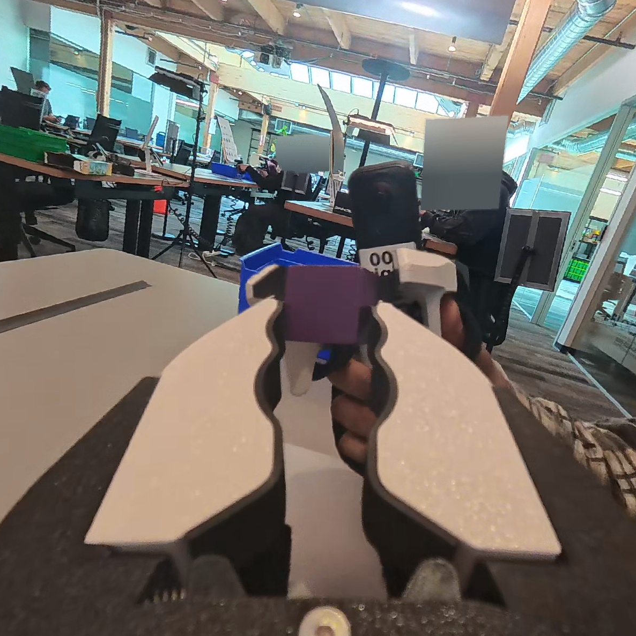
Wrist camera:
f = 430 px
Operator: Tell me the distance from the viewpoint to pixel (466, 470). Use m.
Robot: Close to 0.072 meters.
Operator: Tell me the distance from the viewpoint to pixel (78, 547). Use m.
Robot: Close to 0.061 meters.
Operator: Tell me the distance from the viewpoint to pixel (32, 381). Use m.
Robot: Close to 0.369 meters.
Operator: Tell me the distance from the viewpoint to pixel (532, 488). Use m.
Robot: Close to 0.069 meters.
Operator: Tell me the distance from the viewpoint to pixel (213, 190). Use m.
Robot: Close to 3.744 meters.
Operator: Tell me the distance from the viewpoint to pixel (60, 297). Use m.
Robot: Close to 0.560 meters.
